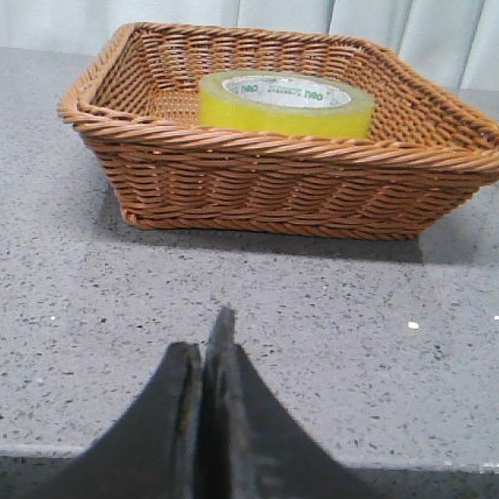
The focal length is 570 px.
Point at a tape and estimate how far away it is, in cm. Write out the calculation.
Location: (260, 111)
Edges: (200, 97), (372, 109)
Apparent size = √((372 - 200)² + (109 - 97)²) = 172 px
Real size ≈ 10.2 cm
Depth = focal length · real size / apparent size = 570 · 10.2 / 172 = 33.8 cm
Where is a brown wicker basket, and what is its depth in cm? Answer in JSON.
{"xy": [180, 174], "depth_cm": 28.0}
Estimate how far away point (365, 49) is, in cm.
53.9
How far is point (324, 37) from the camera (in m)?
0.556
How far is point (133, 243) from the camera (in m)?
0.303
